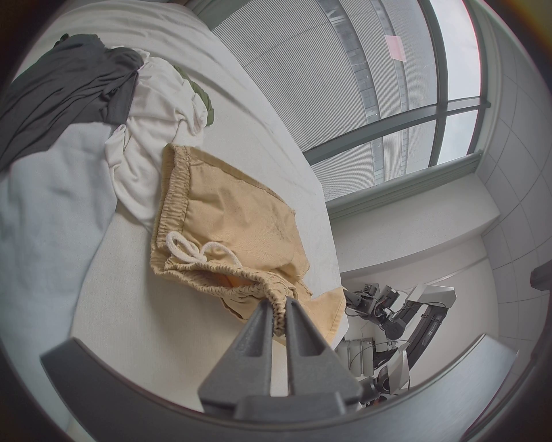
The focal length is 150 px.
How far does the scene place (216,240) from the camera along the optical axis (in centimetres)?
20.0

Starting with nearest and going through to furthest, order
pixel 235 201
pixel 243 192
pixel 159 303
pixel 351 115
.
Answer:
pixel 159 303, pixel 235 201, pixel 243 192, pixel 351 115

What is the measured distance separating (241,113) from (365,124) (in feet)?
4.376

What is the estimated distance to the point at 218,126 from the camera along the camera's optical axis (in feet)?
1.031

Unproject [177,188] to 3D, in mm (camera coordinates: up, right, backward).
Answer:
(38, -116, -155)

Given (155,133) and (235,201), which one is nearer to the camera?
(155,133)

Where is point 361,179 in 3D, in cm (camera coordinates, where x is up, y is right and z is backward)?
(51.2, 106.2, -164.3)

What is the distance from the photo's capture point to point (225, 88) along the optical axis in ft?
1.235

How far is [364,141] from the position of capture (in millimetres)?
1157

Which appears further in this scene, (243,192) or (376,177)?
(376,177)

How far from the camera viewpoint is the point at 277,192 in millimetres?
499

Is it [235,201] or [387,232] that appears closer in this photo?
[235,201]

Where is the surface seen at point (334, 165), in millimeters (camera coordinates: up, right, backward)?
(604, 643, -1496)

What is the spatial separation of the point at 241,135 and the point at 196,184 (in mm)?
295

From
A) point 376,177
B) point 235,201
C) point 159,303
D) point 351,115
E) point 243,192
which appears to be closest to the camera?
point 159,303

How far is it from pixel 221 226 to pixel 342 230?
81.75 inches

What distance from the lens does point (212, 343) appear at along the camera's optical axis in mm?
163

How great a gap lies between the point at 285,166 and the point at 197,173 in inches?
21.04

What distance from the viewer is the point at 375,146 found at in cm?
124.4

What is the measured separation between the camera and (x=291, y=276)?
369mm

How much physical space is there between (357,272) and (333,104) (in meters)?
2.006

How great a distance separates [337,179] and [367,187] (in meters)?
0.414

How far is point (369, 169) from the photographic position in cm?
150.8
